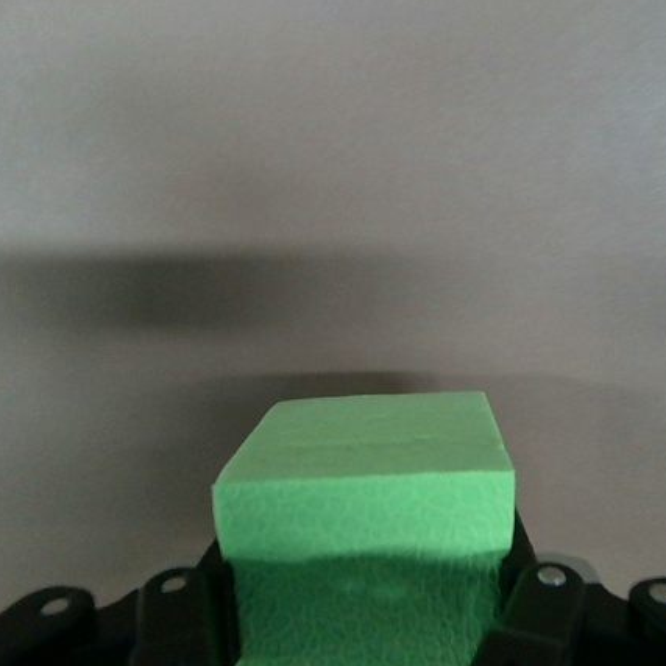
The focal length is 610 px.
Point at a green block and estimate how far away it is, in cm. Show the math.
Pixel: (364, 509)
Endpoints: (217, 531), (510, 531)
Size in the image = 510 − 217 = 293 px
Actual size ≈ 5.8 cm
Depth = focal length × actual size / size in the image = 610 × 5.8 / 293 = 12.1 cm
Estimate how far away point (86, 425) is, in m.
0.241
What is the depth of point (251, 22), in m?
0.214
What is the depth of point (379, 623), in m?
0.122
